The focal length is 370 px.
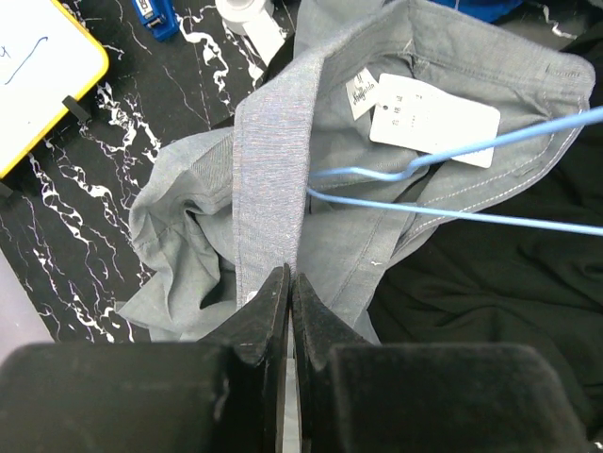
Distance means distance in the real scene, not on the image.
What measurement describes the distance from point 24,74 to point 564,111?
52.7 centimetres

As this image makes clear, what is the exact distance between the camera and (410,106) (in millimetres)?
256

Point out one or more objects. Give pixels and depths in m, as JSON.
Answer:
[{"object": "shirt", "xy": [274, 170], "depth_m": 0.149}, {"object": "marbled table", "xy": [66, 245], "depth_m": 0.474}]

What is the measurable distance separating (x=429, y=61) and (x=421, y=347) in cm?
26.8

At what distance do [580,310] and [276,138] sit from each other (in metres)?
0.302

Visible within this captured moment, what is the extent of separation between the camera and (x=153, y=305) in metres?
0.367

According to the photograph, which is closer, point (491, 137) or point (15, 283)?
point (491, 137)

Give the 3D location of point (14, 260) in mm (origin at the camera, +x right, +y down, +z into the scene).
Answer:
(-381, 43, 496)

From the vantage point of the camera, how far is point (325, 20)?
1.056 feet

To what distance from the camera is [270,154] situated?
15.1 centimetres

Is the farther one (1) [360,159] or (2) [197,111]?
(2) [197,111]

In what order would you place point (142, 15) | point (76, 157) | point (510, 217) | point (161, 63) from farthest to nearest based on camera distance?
point (76, 157), point (161, 63), point (142, 15), point (510, 217)

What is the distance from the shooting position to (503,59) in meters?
0.248

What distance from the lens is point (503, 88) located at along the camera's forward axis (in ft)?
0.841

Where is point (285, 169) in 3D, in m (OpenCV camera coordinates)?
(-0.004, -0.024, 0.148)

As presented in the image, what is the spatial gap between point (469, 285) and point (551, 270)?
0.065 metres

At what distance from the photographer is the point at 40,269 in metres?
0.485

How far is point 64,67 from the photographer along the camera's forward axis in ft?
1.363
